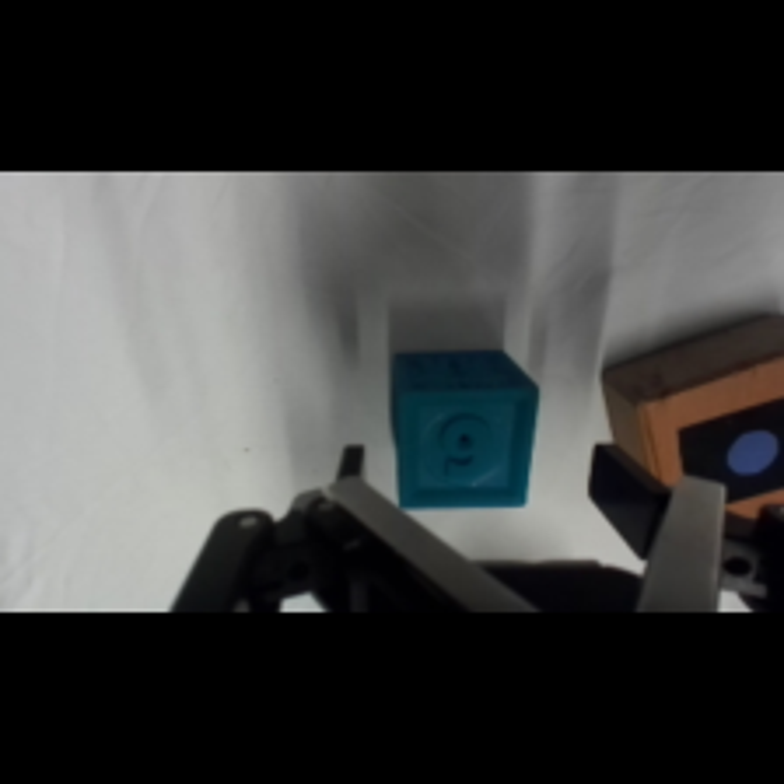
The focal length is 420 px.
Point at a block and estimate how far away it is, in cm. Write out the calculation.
Position in the image: (463, 421)
Edges: (397, 432), (533, 427)
Size in the image = sqrt((533 - 397)^2 + (432 - 427)^2) = 136 px
Actual size ≈ 5.6 cm
Depth = focal length * actual size / size in the image = 420 * 5.6 / 136 = 17.3 cm
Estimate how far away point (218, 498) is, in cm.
23.9
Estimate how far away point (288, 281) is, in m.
0.198
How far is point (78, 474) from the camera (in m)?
0.233
